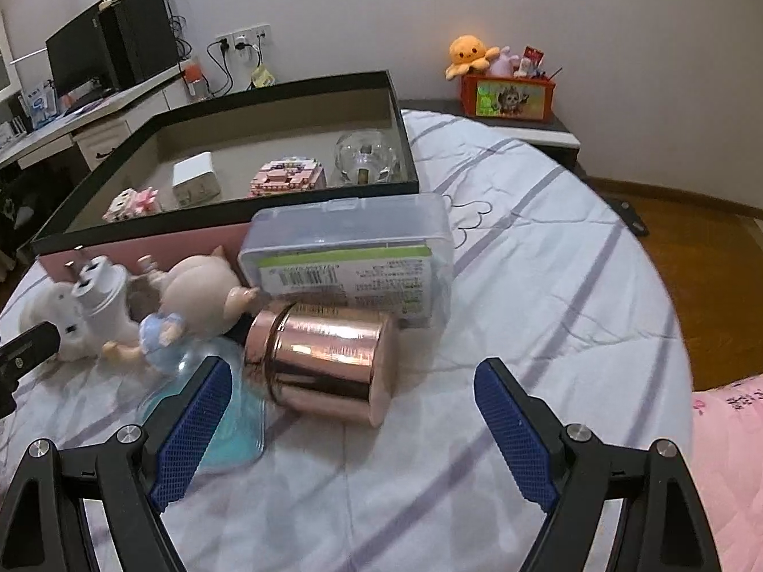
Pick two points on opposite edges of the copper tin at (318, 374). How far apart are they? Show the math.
Physical size: about 4.3 cm
Endpoints: (310, 413), (332, 306)
Size in the image = sqrt((332 - 310)^2 + (413 - 306)^2) = 109 px
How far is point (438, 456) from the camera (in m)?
0.120
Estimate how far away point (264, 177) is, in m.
0.241
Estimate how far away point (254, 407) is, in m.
0.146
